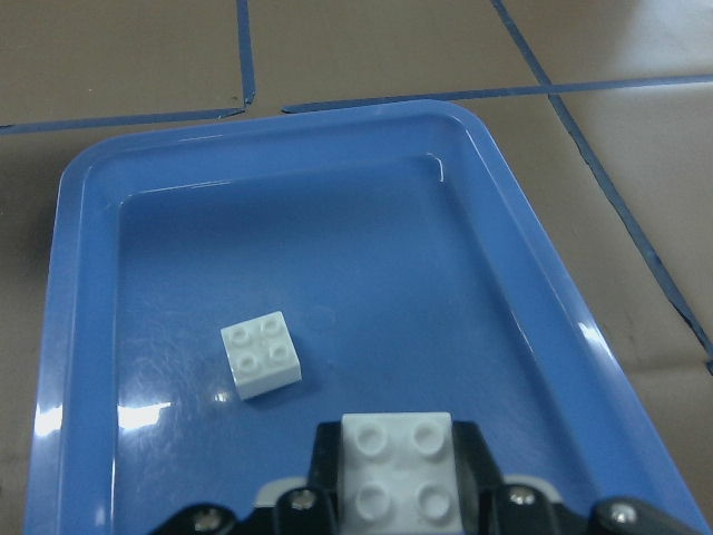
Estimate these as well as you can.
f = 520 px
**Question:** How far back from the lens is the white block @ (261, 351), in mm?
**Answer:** 255 mm

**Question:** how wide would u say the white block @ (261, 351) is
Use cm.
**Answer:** 3.1 cm

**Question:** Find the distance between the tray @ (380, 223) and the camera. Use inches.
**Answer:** 13.0 in

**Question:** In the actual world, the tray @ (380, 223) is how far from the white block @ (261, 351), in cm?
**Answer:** 12.0 cm

